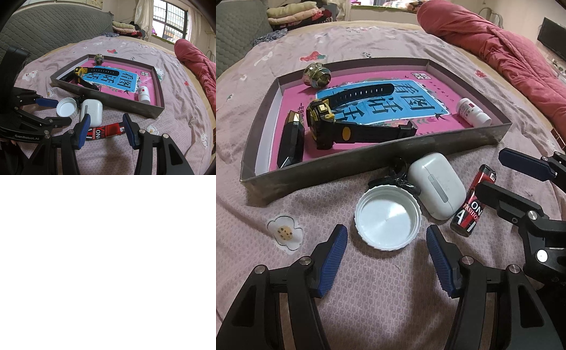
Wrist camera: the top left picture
The distance between the lens and the small white bottle at (144, 93) is 7 in.
In this image, the depth of the shallow grey box at (121, 103) is roughly 6 in.
From where the picture was taken, the metal knob at (99, 59) is about 12 in away.
In this photo, of pixel (154, 151) and the white cap at (67, 107), the one closer to the camera is pixel (154, 151).
Of pixel (104, 46) and the red lighter at (106, 131), the shallower in depth is the red lighter at (106, 131).
